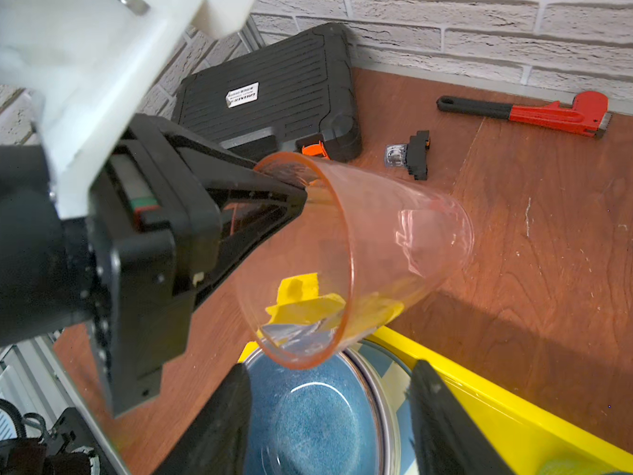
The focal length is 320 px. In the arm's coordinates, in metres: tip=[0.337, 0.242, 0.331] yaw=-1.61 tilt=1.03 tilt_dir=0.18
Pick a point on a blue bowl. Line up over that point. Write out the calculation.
Blue bowl: at (314, 443)
Going straight down, the gripper lands at: (419, 389)
Gap right in the picture ≈ -0.089 m
Gap up in the picture ≈ -0.041 m
Picture right, in the arm's axes = (cos(yaw), sin(yaw)) = (cos(-1.61), sin(-1.61)) = (-0.039, -0.999)
Picture up, in the arm's axes = (-sin(yaw), cos(yaw)) = (0.999, -0.039)
Move = gap right · picture right + gap up · picture up = -0.089 · (-0.039, -0.999) + (-0.041) · (0.999, -0.039) = (-0.037, 0.091) m
Target = tip + move = (0.337, 0.242) + (-0.037, 0.091) = (0.300, 0.333) m
Length of the move = √((-0.037)² + 0.091²) = 0.098 m
Lined up already (within 0.02 m)? 0.098 ≥ 0.02, so no
